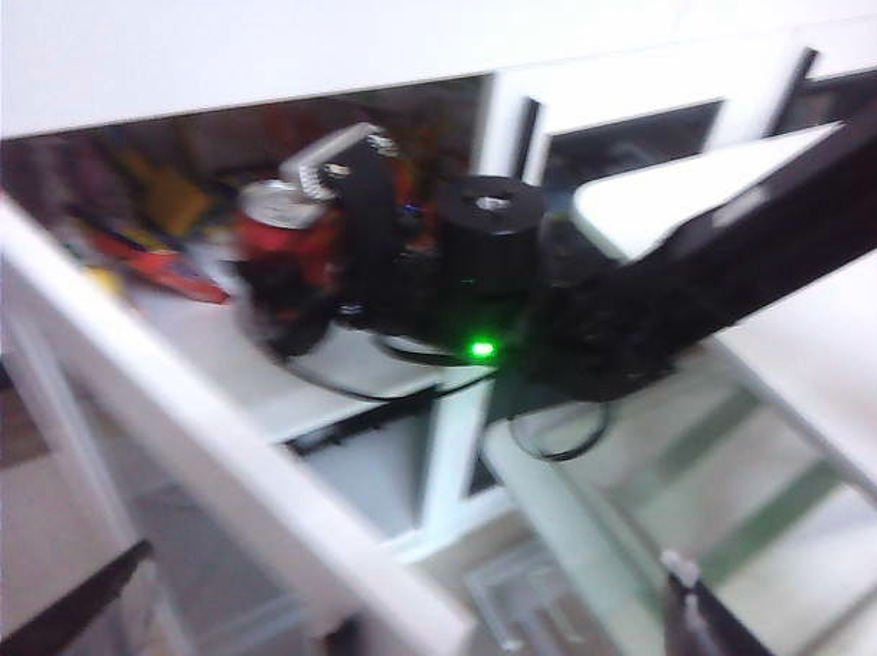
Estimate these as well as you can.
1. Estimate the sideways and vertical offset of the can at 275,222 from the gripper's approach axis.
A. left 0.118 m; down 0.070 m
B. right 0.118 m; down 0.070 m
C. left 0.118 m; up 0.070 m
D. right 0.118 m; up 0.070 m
A
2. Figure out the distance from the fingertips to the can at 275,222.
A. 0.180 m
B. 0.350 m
B
